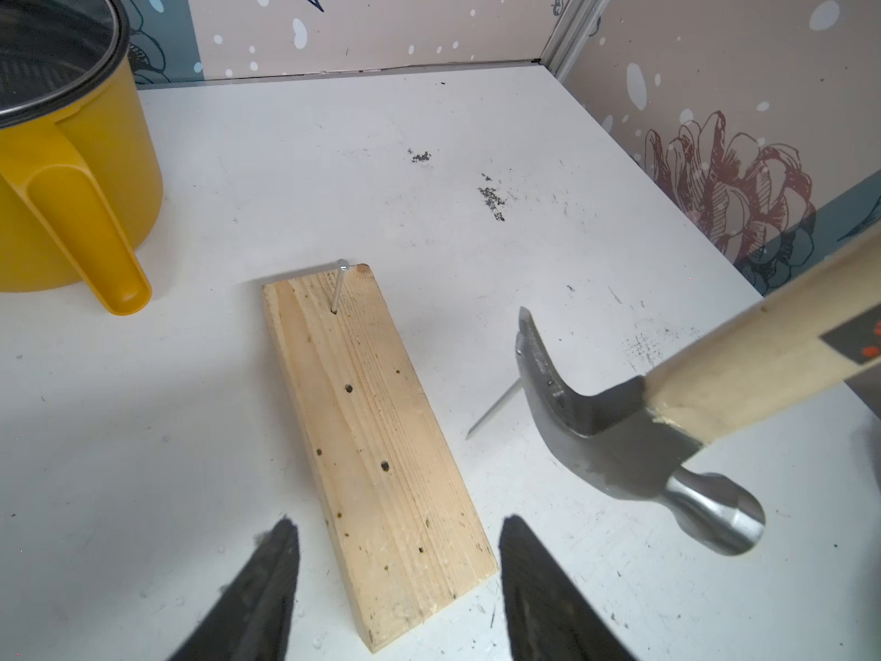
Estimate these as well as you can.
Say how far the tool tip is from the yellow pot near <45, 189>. It's 0.200 m.
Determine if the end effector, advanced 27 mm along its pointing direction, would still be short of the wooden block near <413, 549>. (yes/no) Yes.
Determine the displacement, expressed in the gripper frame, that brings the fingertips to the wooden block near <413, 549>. It's 0.008 m to the right, 0.102 m down and 0.063 m forward in the gripper's frame.
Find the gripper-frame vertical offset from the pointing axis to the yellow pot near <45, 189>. The up/down offset of the yellow pot near <45, 189> from the tool axis, in the tool frame, is 0.064 m up.
